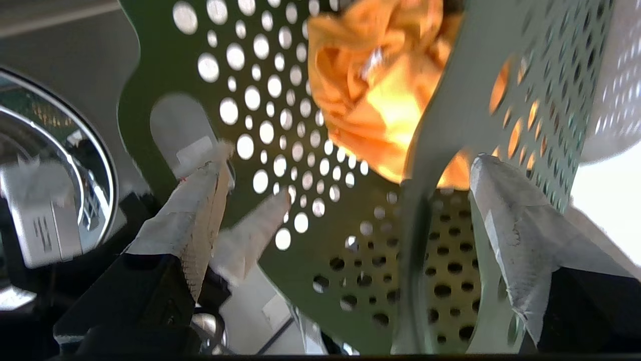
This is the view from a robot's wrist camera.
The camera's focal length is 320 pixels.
est. distance the spot at (x=630, y=164) to the spot at (x=609, y=239) (mm): 109
camera proximity the spot at (x=609, y=239) vs the spot at (x=630, y=164): spot at (x=630, y=164)
the spot at (x=580, y=191) z distance from camera (mm): 394
distance the spot at (x=612, y=205) to the spot at (x=636, y=170) (mm): 54
